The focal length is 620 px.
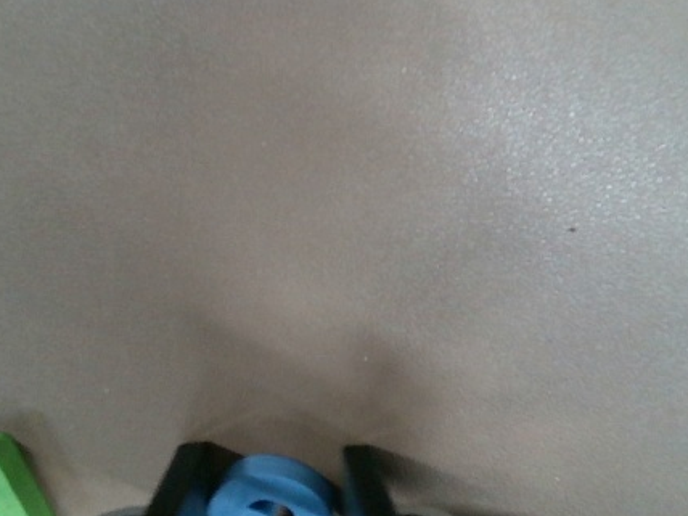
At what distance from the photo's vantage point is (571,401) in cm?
15.1

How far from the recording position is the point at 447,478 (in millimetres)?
157

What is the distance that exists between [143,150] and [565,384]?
112 mm

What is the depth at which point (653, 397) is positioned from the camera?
0.496 ft

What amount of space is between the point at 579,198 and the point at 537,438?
59 millimetres

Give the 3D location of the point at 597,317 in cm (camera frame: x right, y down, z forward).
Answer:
(5.8, 1.4, 14.6)

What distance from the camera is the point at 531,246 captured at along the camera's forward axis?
14.1cm

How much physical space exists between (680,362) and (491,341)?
0.045m

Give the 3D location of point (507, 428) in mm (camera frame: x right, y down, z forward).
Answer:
(39, 41, 153)

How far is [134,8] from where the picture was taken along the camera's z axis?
5.01 inches

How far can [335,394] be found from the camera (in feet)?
0.494

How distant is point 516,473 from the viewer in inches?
6.16

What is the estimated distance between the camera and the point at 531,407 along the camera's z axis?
152 mm

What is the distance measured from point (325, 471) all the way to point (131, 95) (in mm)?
101

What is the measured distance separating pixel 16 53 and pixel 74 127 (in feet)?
0.063

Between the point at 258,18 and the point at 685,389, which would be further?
the point at 685,389

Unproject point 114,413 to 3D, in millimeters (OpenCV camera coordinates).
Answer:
(-57, 39, 152)

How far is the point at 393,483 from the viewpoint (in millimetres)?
157

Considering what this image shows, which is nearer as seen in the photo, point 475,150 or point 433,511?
point 475,150

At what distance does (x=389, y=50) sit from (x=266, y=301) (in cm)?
6.2
